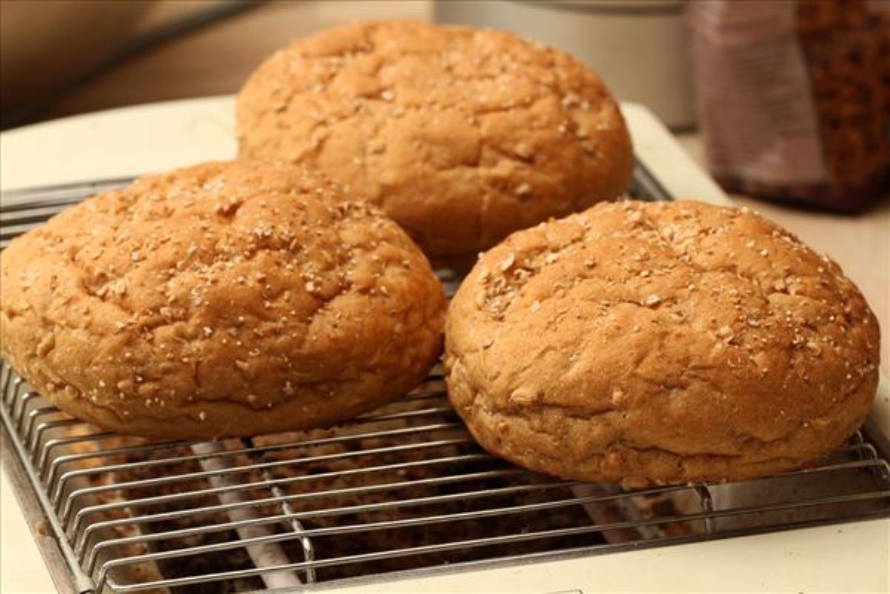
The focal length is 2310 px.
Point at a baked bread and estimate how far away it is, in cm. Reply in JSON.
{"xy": [659, 348], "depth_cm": 73.9}
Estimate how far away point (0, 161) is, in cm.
97.6
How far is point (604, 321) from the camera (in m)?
0.748
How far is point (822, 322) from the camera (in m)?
0.758
